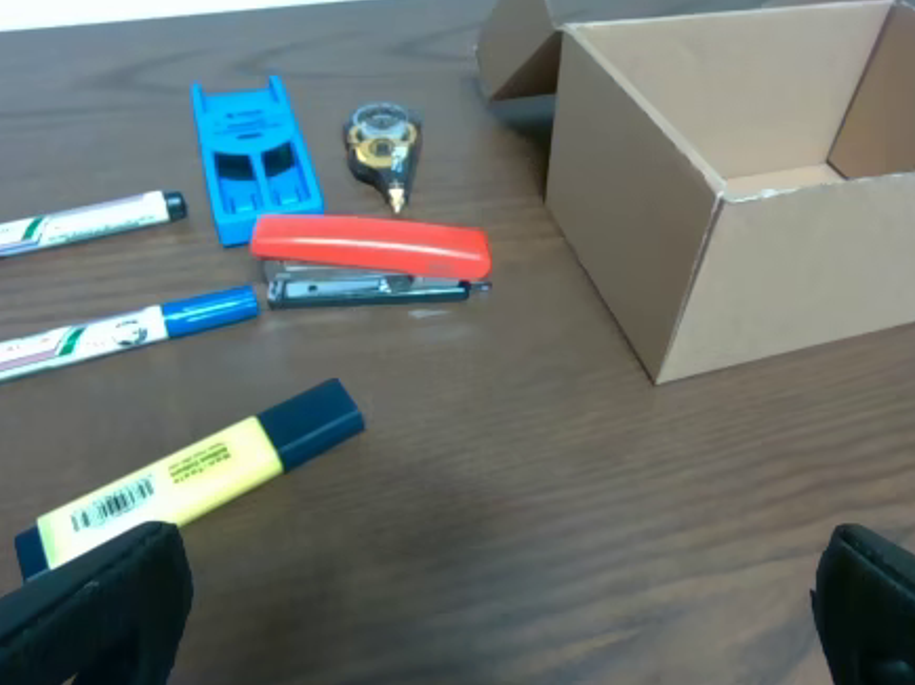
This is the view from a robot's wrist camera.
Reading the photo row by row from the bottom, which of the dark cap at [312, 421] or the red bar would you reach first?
the dark cap

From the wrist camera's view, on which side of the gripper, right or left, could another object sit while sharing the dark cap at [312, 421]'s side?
left

